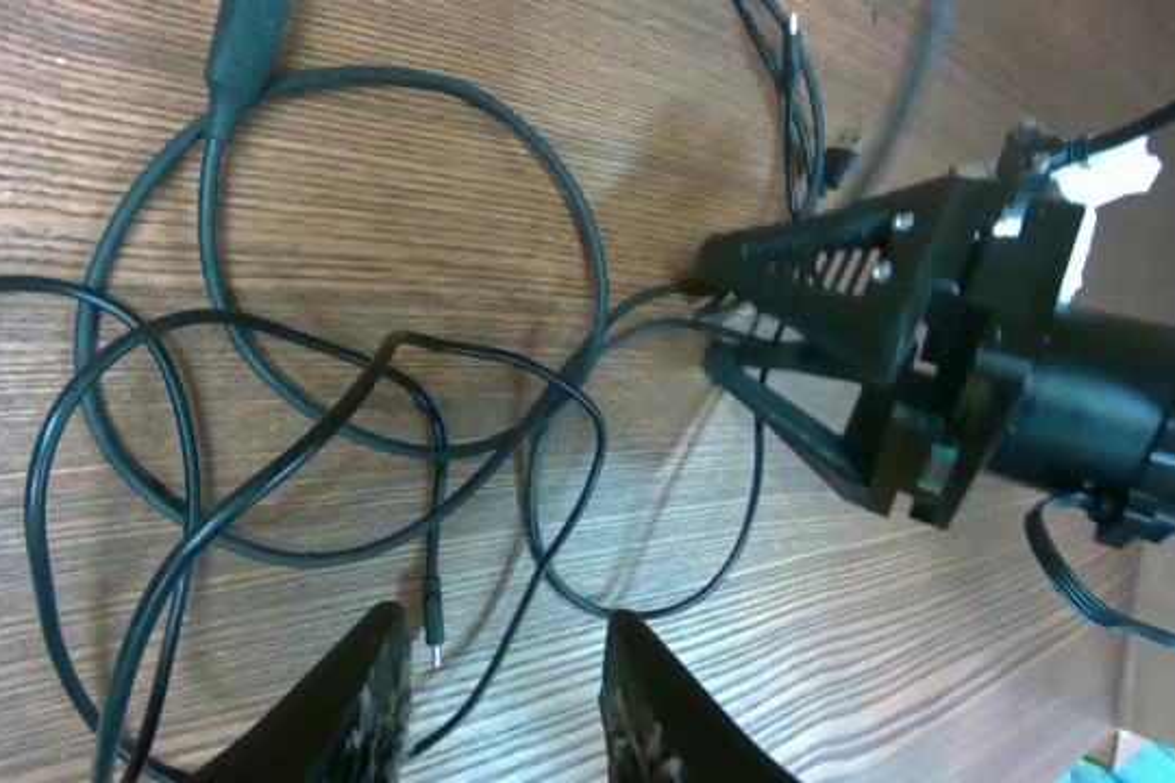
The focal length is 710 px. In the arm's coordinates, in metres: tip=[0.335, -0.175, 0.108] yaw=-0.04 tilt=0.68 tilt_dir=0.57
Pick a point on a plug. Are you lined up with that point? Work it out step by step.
Plug: pixel (249, 61)
Where the gripper would land if it went straight down: (265, 478)
Error right in the image ≈ -0.007 m
Error up in the image ≈ 0.106 m
Image right, in the arm's axes = (cos(yaw), sin(yaw)) = (cos(-0.04), sin(-0.04)) = (0.999, -0.040)
Image up, in the arm's axes = (-sin(yaw), cos(yaw)) = (0.040, 0.999)
Move = error right * image right + error up * image up = -0.007 * (0.999, -0.040) + 0.106 * (0.040, 0.999) = (-0.003, 0.106) m
Goal = tip + move = (0.335, -0.175) + (-0.003, 0.106) = (0.332, -0.069) m
Length of the move = sqrt((-0.003)^2 + 0.106^2) = 0.106 m
Lined up (within 0.02 m)? 0.106 >= 0.02, so no
